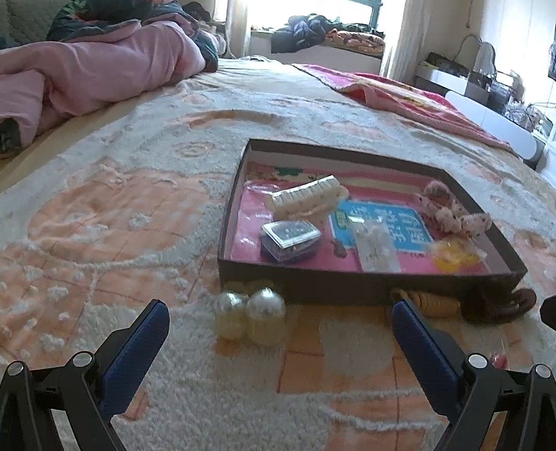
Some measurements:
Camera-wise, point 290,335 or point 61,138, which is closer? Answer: point 290,335
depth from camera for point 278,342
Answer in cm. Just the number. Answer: 17
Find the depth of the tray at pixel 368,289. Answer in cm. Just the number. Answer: 19
